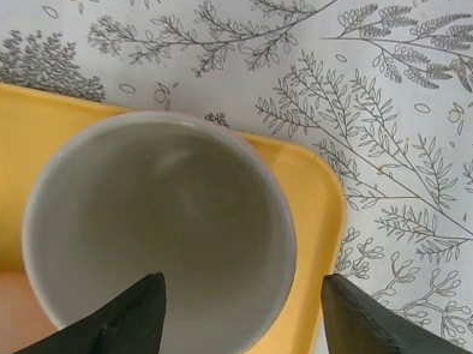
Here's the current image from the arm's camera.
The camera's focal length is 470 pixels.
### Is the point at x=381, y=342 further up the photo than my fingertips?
no

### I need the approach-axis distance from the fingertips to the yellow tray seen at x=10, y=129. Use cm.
10.6

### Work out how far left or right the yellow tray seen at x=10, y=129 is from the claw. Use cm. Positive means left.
+11.8

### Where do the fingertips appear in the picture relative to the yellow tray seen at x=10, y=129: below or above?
below

